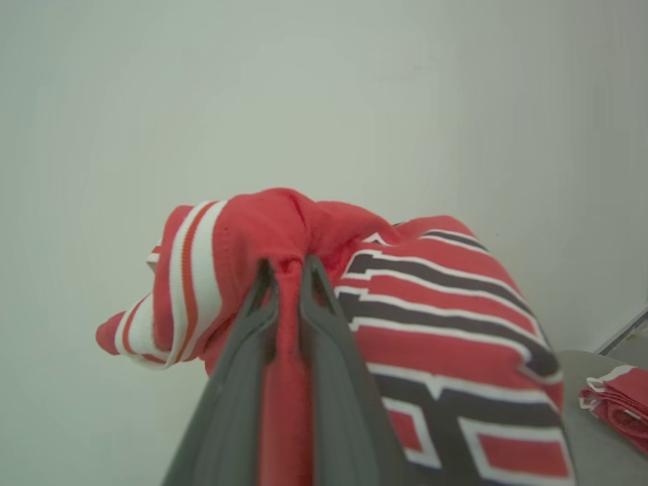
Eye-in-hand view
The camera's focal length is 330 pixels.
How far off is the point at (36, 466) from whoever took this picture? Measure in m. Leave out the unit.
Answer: 0.312
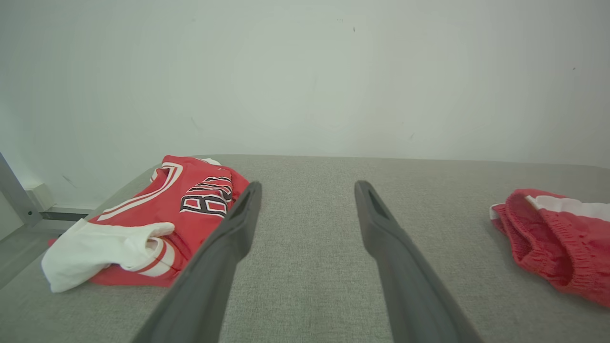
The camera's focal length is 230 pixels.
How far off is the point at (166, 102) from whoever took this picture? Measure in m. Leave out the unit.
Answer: 0.595
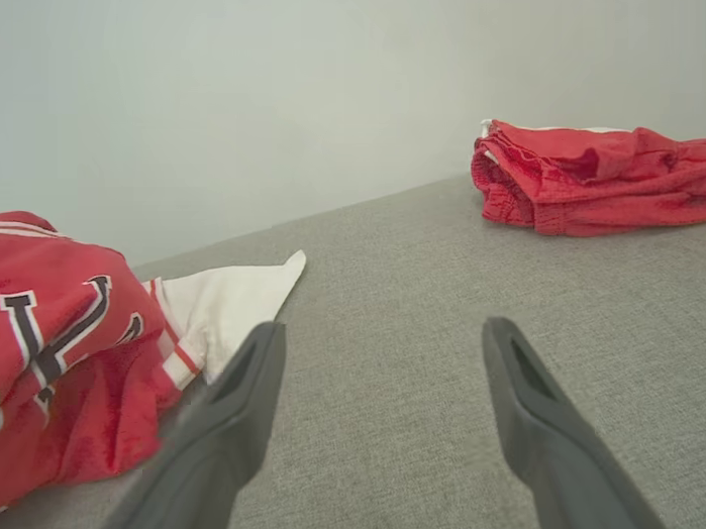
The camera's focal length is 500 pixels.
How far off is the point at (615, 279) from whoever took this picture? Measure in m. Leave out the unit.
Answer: 0.264
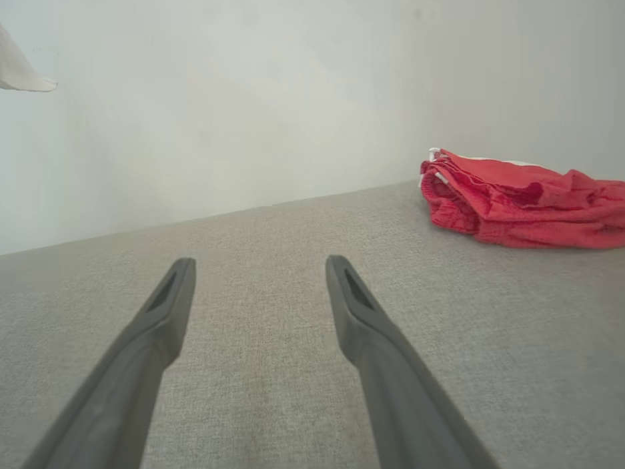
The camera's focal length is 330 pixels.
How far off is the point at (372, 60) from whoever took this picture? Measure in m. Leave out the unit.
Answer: 0.551
